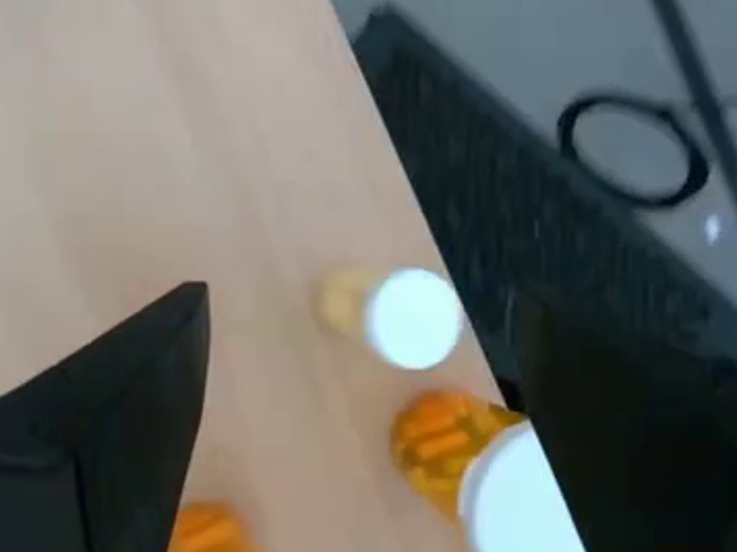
Prompt: Does the white cap at (x=410, y=313) stretch wider than 3.8 centimetres?
Response: no

Prompt: Estimate the camera's range to the white cap at (x=410, y=313). Answer in centimeters. Roughly is fine. Digits only.
Response: 18

